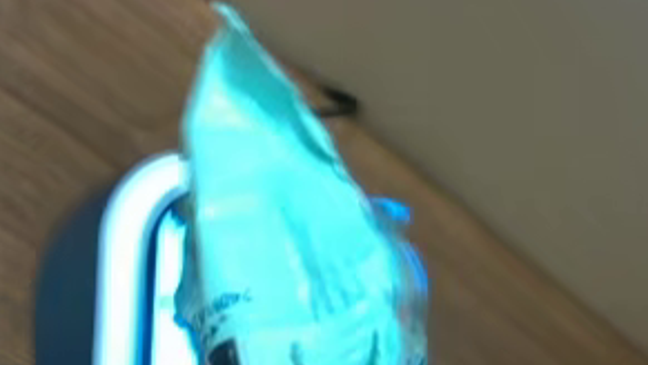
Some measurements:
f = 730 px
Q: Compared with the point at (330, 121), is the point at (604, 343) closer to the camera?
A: Nope.
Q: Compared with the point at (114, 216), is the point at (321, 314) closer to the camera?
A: Yep.
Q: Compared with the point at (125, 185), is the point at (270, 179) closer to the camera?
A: Yep.
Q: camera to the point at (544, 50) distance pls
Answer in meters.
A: About 0.306 m from the camera.
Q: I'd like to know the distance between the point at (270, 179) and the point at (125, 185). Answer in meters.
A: About 0.106 m, straight-line.
